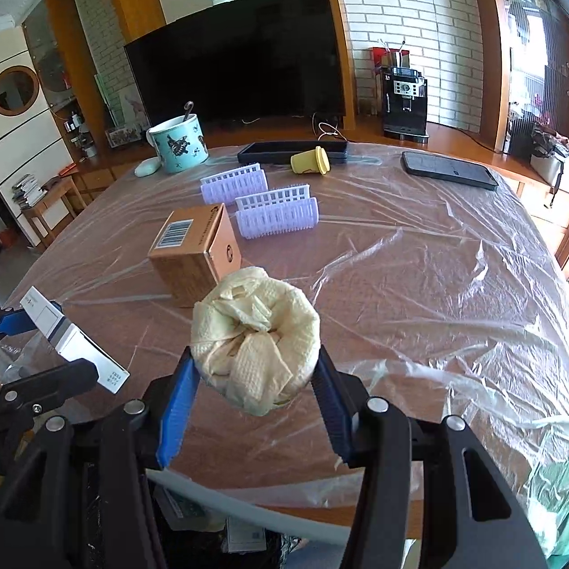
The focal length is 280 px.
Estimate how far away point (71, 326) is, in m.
0.11
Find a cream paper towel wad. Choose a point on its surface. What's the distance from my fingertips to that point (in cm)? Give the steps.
Where the fingertips would meet: pixel (258, 364), depth ≈ 12.9 cm
Cream paper towel wad: pixel (255, 329), depth ≈ 10.8 cm
Ahead = object depth - fingertip depth = 10.8 - 12.9 = -2.1 cm
Right of the fingertips ≈ -0.1 cm
Down from the fingertips ≈ -2.0 cm
Total distance = sqrt(ahead^2 + right^2 + down^2) = sqrt((-2.1)^2 + (-0.1)^2 + (-2.0)^2) = 2.9 cm
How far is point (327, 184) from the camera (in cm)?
29.9
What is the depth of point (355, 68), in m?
1.14
